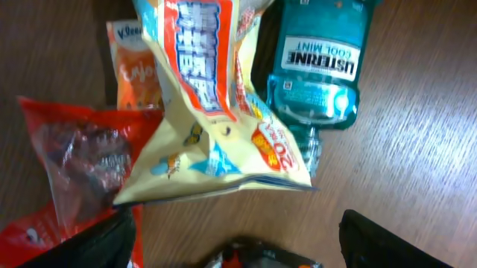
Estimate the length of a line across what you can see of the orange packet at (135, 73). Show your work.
Physical span ~ 6.5 cm
Edges: (128, 20), (140, 107)
Apparent span = sqrt((140 - 128)**2 + (107 - 20)**2) = 88 px
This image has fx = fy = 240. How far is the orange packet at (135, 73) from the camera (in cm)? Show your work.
Depth = focal length * physical span / apparent span = 240 * 6.5 / 88 = 17.7 cm
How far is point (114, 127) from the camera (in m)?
0.178
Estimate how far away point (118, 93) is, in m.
0.183
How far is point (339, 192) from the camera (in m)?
0.219
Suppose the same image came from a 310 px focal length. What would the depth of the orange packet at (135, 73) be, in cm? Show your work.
Depth = focal length * physical span / apparent span = 310 * 6.5 / 88 = 22.9 cm
